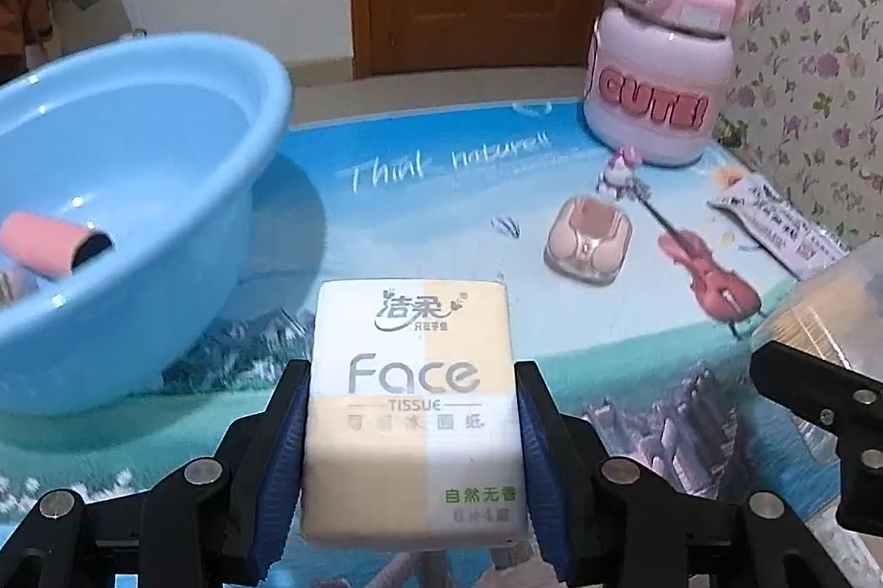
Q: Viewed upside down, would the Face tissue pack look lower in the photo than the pink roll?
A: No
Q: If only the left half of the picture were kept, would the pink roll be cropped out?
A: No
Q: If a reach ended at the Face tissue pack instead of the pink roll, which way must the arm go to fix it, right or left?
A: Left
Q: Moving straight at a fixed speed, which of the pink roll or the Face tissue pack would take the camera fewer seconds to touch?
A: The Face tissue pack
